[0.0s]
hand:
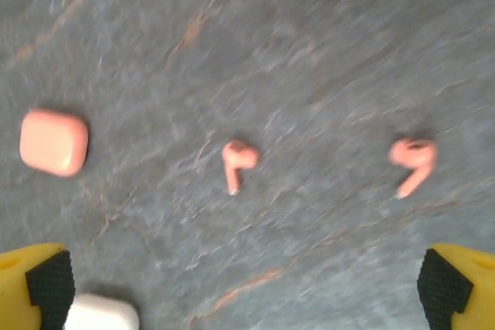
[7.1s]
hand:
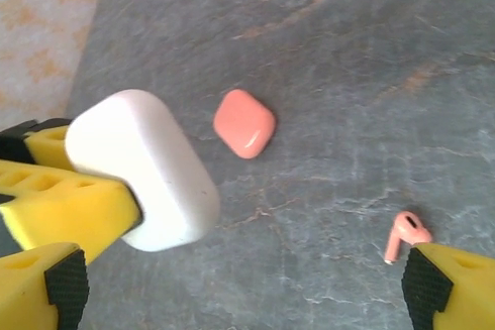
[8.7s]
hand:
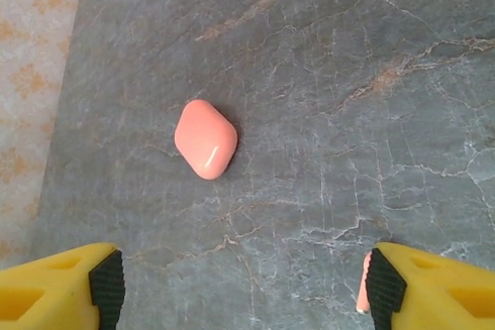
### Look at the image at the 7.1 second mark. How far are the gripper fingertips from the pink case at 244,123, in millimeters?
226

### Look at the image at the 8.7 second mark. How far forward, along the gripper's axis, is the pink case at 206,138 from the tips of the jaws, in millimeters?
171

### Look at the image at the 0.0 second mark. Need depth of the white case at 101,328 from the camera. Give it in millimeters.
272

